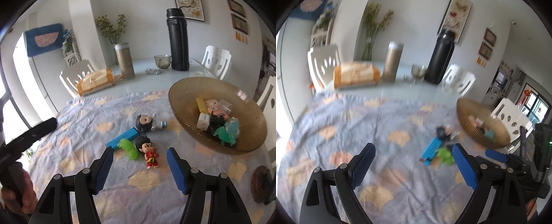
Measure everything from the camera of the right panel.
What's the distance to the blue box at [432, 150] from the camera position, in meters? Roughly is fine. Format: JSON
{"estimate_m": 0.23}

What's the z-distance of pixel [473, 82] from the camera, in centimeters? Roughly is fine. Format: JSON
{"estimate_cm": 71}

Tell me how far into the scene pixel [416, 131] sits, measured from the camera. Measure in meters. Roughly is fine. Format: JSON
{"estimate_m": 0.28}

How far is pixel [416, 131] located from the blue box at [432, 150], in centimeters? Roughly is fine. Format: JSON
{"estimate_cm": 7}

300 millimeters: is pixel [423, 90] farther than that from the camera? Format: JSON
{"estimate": true}

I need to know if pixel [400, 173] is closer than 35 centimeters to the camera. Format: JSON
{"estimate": true}

